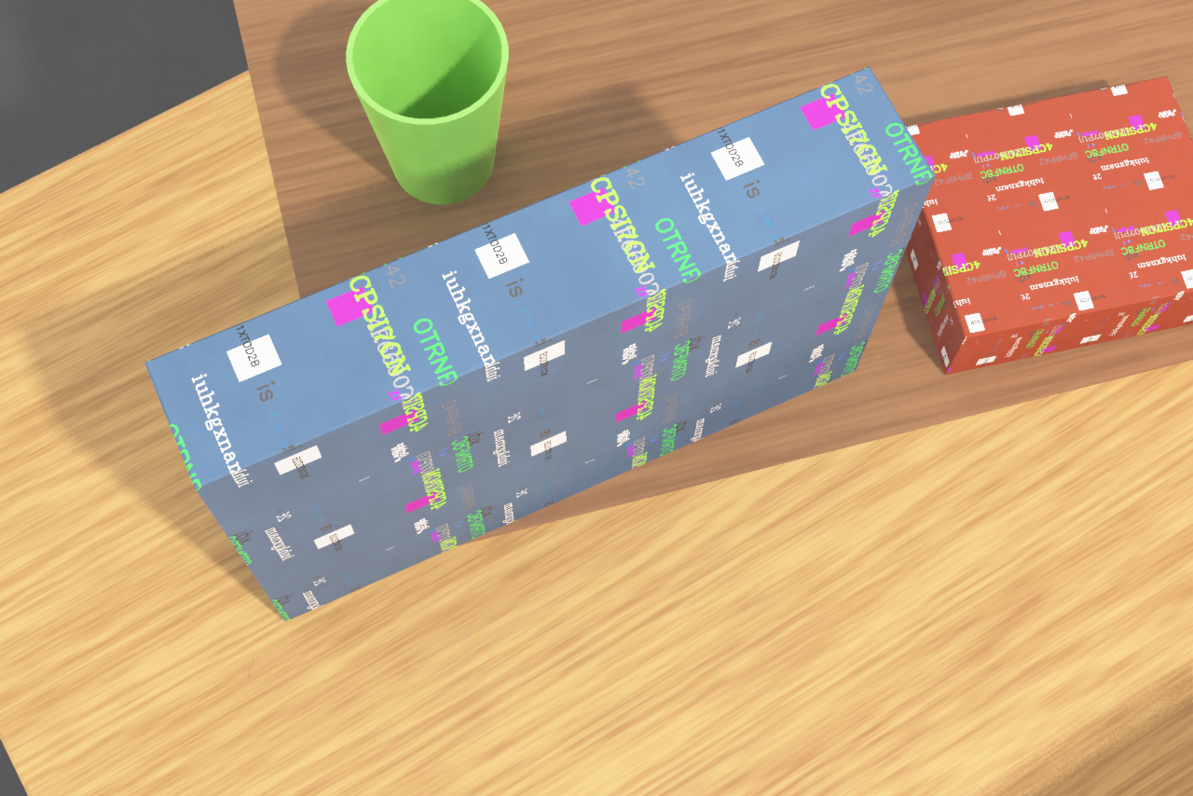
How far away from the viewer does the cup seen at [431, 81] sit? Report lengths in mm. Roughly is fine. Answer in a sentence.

Looking through the camera, the cup seen at [431, 81] is about 876 millimeters away.

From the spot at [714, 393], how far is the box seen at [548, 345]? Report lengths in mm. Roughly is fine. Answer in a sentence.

From the spot at [714, 393] to the box seen at [548, 345] it is 162 millimeters.

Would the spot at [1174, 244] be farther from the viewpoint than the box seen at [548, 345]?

yes

